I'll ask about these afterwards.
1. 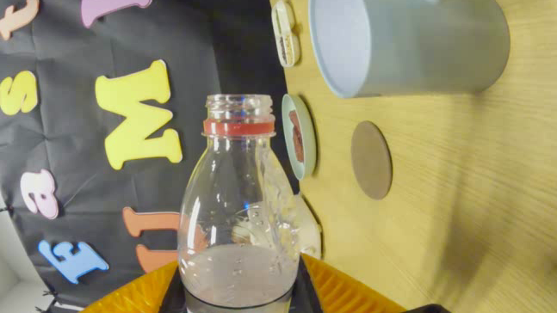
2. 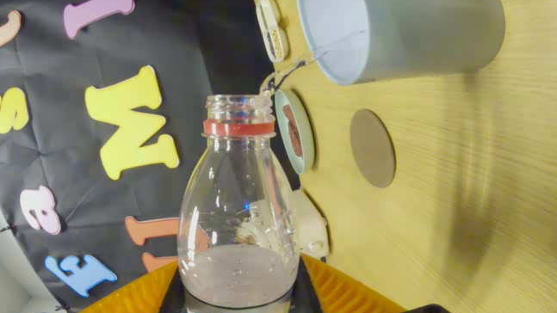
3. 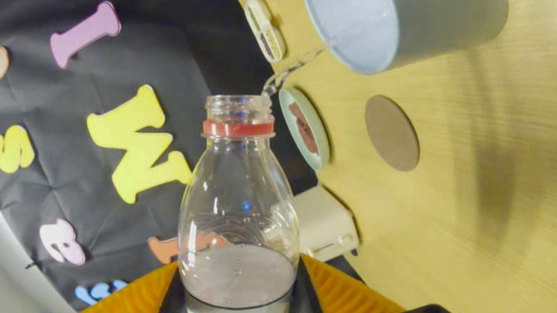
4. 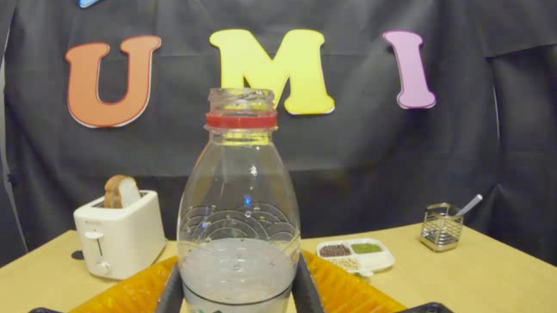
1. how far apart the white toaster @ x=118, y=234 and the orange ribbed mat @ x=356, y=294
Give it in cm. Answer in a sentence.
The segment joining the white toaster @ x=118, y=234 and the orange ribbed mat @ x=356, y=294 has a length of 45.6cm.
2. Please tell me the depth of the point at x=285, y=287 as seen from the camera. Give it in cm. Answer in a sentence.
The photo places the point at x=285, y=287 at a depth of 11.0cm.
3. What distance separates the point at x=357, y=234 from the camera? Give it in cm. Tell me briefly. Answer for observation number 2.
The camera depth at the point at x=357, y=234 is 45.7cm.
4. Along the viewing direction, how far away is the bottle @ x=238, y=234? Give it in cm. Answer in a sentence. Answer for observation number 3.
From where the picture was taken, the bottle @ x=238, y=234 is about 10.5cm away.
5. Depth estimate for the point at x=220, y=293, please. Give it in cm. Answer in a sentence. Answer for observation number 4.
Looking through the camera, the point at x=220, y=293 is about 9.9cm away.
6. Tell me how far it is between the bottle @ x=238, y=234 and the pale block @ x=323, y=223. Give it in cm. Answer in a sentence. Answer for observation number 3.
The Euclidean distance from the bottle @ x=238, y=234 to the pale block @ x=323, y=223 measures 50.9cm.
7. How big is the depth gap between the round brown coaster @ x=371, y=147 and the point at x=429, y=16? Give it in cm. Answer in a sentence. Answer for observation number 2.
Compared with the point at x=429, y=16, the round brown coaster @ x=371, y=147 is farther from the lens by 24.7cm.
